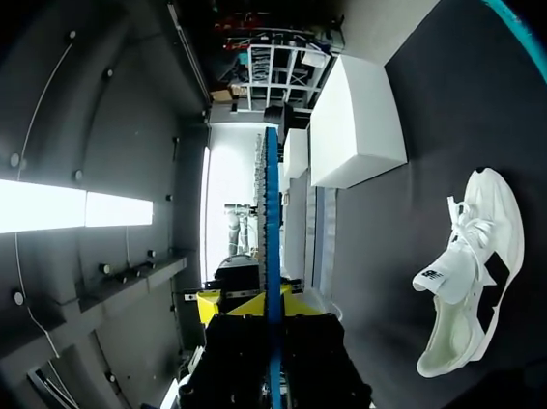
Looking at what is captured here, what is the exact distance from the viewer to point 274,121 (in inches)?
166.05

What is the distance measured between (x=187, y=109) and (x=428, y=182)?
206.30 inches

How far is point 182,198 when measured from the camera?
455.8 cm

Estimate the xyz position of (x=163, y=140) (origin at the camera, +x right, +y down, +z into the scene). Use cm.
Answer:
(-244.0, -147.8, 391.7)

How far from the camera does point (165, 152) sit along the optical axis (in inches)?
161.42

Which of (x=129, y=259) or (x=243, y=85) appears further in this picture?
(x=243, y=85)

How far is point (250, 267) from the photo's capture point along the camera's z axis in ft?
0.767

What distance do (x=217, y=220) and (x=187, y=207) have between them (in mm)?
813

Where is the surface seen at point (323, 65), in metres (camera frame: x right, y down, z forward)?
(0.817, -2.365, 2.753)

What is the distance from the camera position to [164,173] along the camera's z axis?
4124 mm

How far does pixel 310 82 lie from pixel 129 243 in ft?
15.222

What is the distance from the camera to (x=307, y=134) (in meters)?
1.476

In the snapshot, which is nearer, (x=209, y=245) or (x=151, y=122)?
(x=151, y=122)

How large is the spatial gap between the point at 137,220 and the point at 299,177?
1.800m

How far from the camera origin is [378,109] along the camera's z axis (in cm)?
39.3

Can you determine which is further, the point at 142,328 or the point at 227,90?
the point at 227,90

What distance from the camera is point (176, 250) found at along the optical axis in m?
4.474
